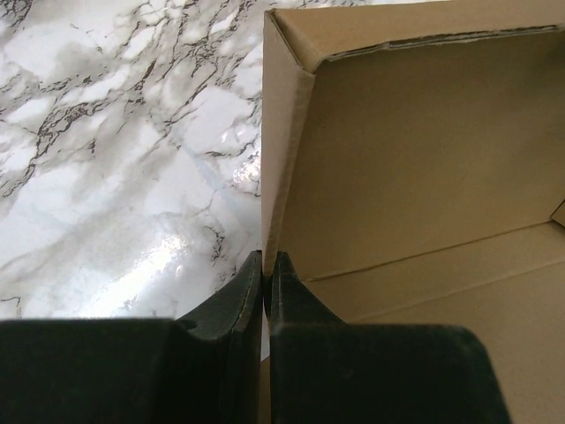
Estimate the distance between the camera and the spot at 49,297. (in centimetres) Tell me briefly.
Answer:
It's 17.0 centimeters away.
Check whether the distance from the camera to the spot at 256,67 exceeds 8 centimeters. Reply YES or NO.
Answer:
YES
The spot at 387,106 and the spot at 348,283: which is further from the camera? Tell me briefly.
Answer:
The spot at 348,283, it's more distant.
